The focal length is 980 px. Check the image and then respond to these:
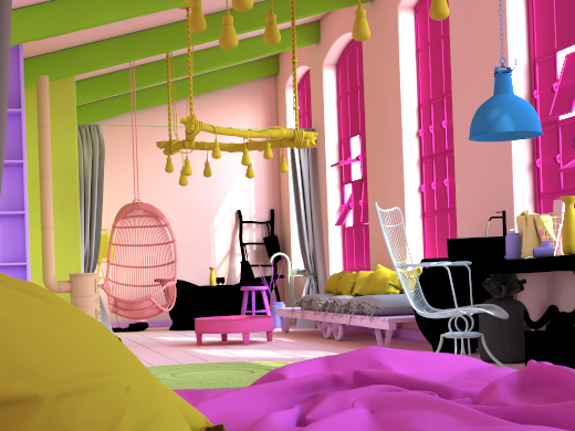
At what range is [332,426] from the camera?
7.41ft

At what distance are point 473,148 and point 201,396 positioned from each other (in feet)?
21.5

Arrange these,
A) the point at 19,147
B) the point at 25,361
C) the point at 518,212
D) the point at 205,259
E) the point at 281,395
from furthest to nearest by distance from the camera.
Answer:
the point at 205,259 > the point at 19,147 > the point at 518,212 > the point at 281,395 > the point at 25,361

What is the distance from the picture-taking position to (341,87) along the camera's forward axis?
13178 mm

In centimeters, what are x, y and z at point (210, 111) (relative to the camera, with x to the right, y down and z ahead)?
(-118, -159, 1507)

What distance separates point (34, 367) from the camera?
1.38 meters

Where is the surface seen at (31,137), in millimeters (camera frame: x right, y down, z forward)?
(-2914, -886, 11113)

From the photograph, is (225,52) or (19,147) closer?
(19,147)

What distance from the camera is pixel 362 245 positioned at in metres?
12.5

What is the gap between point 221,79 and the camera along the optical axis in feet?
49.1

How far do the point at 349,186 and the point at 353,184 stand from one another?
0.49 meters

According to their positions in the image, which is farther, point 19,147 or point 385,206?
point 385,206

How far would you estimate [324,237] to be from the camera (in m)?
13.2

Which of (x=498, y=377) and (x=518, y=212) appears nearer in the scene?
(x=498, y=377)

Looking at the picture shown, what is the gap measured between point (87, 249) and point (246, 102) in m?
3.98

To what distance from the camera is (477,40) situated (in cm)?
899

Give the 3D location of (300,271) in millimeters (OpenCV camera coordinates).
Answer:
(182, 813, 14226)

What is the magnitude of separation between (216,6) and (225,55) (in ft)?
7.90

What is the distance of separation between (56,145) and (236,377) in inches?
214

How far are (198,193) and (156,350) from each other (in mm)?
5224

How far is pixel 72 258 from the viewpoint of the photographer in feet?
36.6

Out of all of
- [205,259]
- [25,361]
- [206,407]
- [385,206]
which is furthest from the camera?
[205,259]

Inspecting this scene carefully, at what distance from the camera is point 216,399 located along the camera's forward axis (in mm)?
2599
